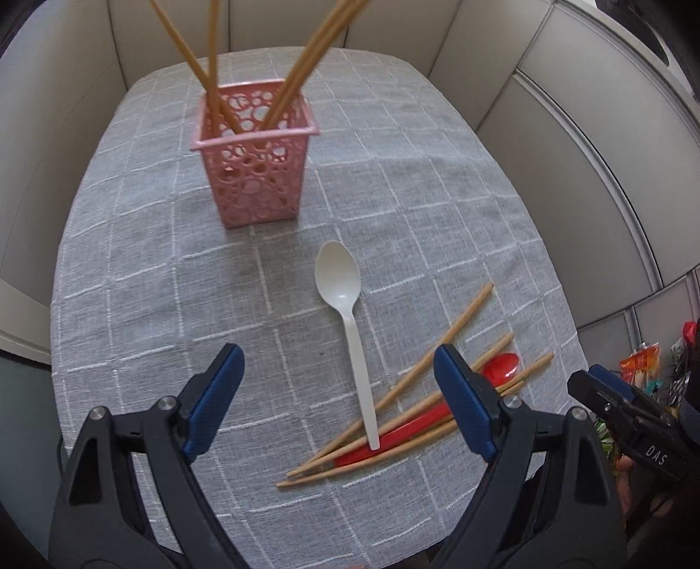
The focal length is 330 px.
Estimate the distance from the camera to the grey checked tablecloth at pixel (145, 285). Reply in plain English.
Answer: Roughly 18.1 cm from the viewpoint.
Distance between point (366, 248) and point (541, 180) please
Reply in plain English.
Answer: About 69.1 cm apart.
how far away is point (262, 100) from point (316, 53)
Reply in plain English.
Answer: They're about 5.8 cm apart.
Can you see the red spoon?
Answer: Yes
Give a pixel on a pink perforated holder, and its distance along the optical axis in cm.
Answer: (258, 166), 16.0 cm
